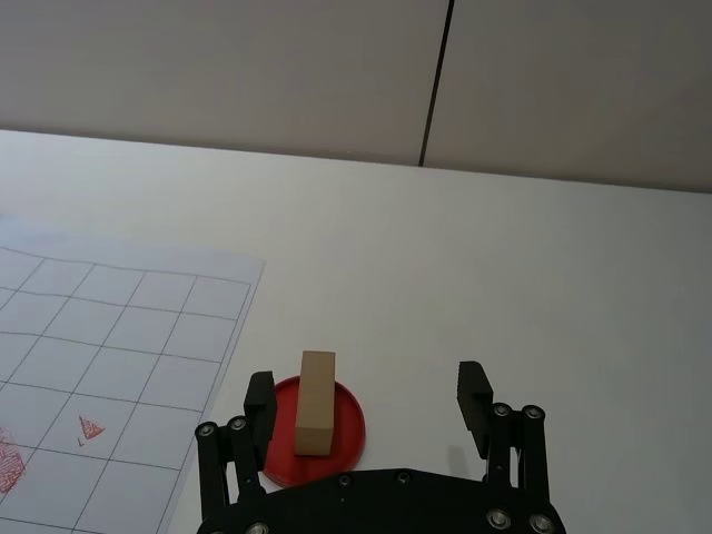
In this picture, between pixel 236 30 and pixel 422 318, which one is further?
pixel 236 30

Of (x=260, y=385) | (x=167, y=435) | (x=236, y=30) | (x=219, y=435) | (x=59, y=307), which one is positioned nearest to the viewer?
(x=219, y=435)

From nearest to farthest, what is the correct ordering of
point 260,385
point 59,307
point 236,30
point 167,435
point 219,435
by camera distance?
point 219,435
point 260,385
point 167,435
point 59,307
point 236,30

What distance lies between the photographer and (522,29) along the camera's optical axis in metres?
0.34

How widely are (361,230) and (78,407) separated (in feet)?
0.77

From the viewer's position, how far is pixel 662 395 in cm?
29.1

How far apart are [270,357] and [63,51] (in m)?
0.34

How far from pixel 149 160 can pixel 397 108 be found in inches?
9.42

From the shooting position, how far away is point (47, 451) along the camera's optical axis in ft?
0.79

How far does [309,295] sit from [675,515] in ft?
0.84

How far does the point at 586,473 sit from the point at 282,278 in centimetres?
23.5

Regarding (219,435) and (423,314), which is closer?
(219,435)

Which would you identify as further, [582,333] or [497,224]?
[497,224]

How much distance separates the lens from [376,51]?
14.37 inches

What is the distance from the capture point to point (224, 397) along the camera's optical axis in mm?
268

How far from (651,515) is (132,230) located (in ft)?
1.31

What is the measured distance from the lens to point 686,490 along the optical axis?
25.0 cm

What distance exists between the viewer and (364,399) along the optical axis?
27.4 centimetres

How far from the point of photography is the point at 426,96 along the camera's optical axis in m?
0.39

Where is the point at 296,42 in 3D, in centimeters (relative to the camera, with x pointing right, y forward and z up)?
(-4.7, 36.6, 18.9)

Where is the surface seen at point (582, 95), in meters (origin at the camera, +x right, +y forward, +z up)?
(0.198, 0.376, 0.149)

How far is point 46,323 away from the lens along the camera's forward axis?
11.56 inches

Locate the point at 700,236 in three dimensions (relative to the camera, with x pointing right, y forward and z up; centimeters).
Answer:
(31.4, 39.3, 2.8)
